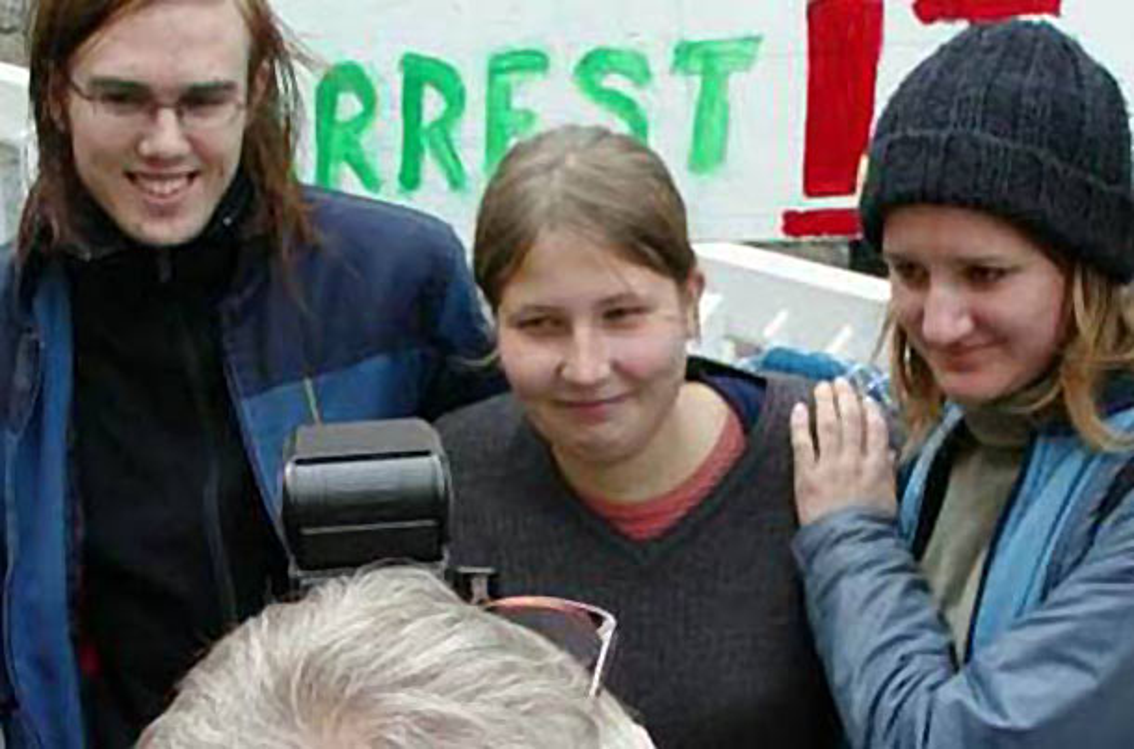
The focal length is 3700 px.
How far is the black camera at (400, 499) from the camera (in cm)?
214.3
